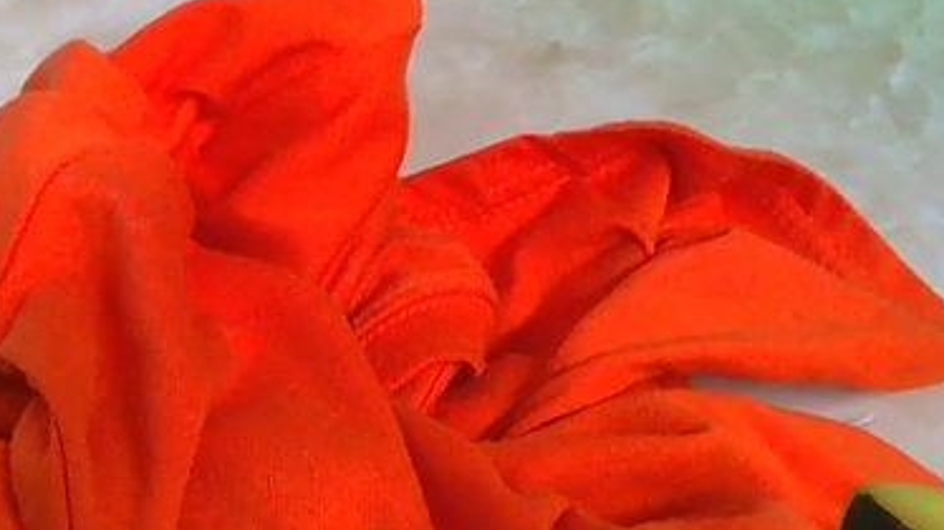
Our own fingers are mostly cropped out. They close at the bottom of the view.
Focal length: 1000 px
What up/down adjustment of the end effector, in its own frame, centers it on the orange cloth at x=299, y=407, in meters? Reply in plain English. The up/down offset of the orange cloth at x=299, y=407 from the tool axis, in gripper coordinates, is 0.040 meters down.
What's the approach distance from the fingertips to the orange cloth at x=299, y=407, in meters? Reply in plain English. Only counting the approach direction, the orange cloth at x=299, y=407 is forward of the fingertip plane by 0.065 meters.
